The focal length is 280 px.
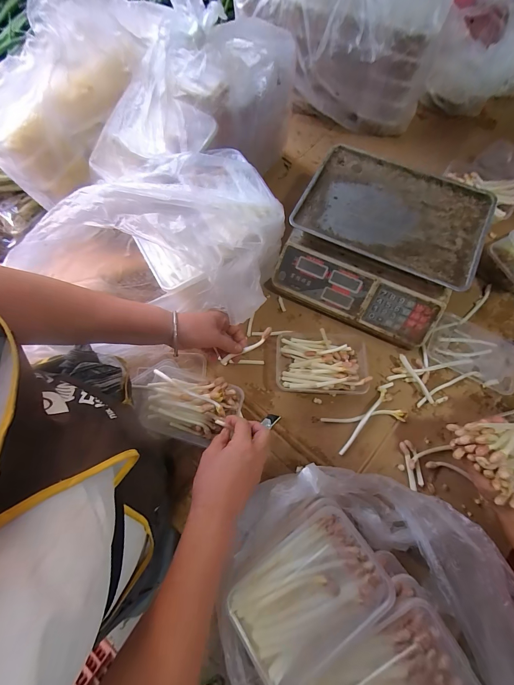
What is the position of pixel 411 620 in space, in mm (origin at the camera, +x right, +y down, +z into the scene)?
(165, 297, 301)

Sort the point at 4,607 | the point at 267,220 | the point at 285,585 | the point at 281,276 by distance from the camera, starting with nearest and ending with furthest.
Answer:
the point at 4,607 < the point at 285,585 < the point at 267,220 < the point at 281,276

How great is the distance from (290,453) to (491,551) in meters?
0.287

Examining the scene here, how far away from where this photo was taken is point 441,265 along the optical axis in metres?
0.481

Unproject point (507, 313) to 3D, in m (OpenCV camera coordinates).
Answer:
(0.487, -0.057, 0.547)

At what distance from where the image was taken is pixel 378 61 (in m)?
0.517

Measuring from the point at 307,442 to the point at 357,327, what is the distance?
9.55 inches

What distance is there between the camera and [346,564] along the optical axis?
32.1 cm

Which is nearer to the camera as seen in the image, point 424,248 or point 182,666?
point 182,666

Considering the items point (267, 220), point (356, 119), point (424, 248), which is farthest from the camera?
point (356, 119)

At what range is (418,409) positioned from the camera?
0.505 meters

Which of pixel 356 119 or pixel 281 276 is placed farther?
pixel 356 119

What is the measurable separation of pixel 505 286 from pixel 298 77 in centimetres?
61.7

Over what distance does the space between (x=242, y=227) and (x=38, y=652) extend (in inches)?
16.92

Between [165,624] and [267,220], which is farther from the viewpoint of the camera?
[267,220]

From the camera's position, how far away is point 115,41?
1.415 ft

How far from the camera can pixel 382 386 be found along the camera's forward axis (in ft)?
1.725

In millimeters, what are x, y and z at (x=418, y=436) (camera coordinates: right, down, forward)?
(282, 163, 491)

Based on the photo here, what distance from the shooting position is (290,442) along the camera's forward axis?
0.503 m

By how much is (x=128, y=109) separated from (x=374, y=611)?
30.24 inches

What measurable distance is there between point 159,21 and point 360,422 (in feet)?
2.426

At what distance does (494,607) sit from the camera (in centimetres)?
33.1

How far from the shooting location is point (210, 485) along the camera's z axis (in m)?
0.324
